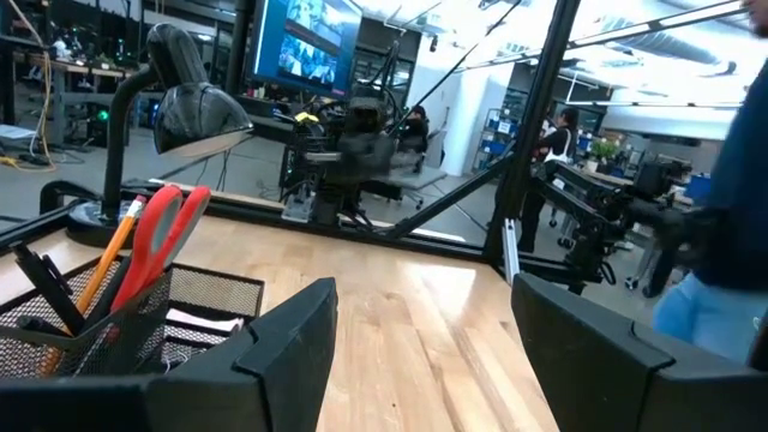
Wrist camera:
How far to the side of the end effector does the scissors @ [155, 246] lie?
[A] 15.9 cm right [B] 15.9 cm left
[B]
Should the hand be moved left or right to match up with the organizer @ [210, 300]?
[A] left [B] right
[A]
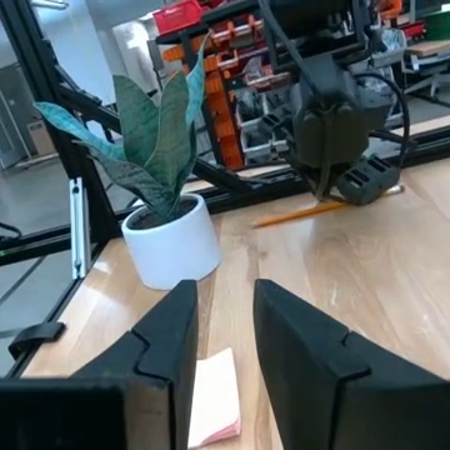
How far to the side of the end effector does the small white pot @ [171, 244] lie?
[A] 2.4 cm left [B] 2.4 cm right
[A]
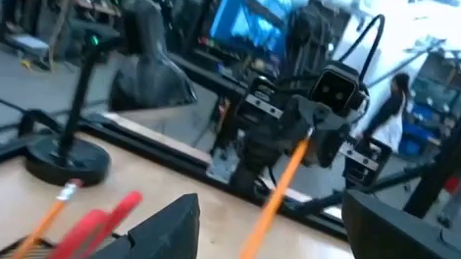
How far to the side of the end effector does the pencil @ [46, 224] lie?
[A] 16.1 cm left [B] 16.1 cm right
[A]
